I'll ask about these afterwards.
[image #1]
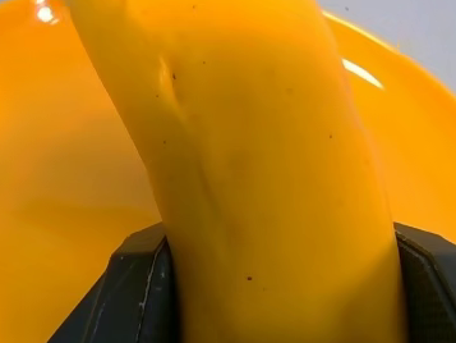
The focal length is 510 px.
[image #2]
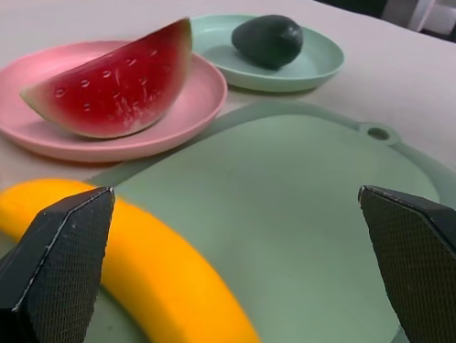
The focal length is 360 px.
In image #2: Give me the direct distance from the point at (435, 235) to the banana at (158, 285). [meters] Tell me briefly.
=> I get 0.101m.
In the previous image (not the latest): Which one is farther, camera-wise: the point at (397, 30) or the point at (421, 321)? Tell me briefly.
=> The farther one is the point at (397, 30).
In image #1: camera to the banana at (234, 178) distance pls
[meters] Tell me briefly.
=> 0.074m, roughly.
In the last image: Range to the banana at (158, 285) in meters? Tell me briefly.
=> 0.140m, roughly.
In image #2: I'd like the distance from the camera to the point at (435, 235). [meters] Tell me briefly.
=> 0.072m, roughly.
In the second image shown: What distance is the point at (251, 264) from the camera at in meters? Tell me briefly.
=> Estimated at 0.195m.
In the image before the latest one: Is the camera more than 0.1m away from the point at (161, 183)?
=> No.
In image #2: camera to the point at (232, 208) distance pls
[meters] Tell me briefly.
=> Close to 0.226m.
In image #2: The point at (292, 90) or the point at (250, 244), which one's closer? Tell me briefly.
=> Should be the point at (250, 244).
